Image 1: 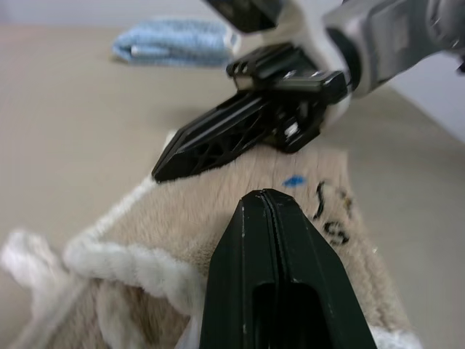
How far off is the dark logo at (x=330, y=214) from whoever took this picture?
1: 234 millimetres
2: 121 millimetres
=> 2: 121 millimetres
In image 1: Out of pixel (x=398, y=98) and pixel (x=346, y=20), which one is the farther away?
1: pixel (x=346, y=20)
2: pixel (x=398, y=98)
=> 2: pixel (x=398, y=98)
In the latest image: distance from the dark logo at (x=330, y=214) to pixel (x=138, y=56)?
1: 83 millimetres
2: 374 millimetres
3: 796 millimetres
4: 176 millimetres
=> 2: 374 millimetres
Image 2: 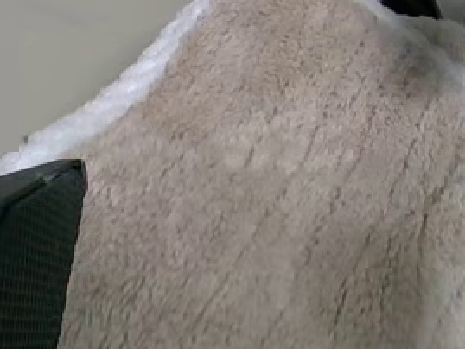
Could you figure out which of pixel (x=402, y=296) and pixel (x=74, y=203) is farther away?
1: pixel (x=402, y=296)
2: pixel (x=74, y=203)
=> 1: pixel (x=402, y=296)
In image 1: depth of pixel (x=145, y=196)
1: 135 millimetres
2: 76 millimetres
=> 1: 135 millimetres
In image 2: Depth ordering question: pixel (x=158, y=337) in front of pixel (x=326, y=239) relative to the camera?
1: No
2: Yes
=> 2: Yes
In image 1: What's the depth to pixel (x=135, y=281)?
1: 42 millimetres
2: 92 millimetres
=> 2: 92 millimetres
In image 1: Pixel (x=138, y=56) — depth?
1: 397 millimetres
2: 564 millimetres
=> 1: 397 millimetres
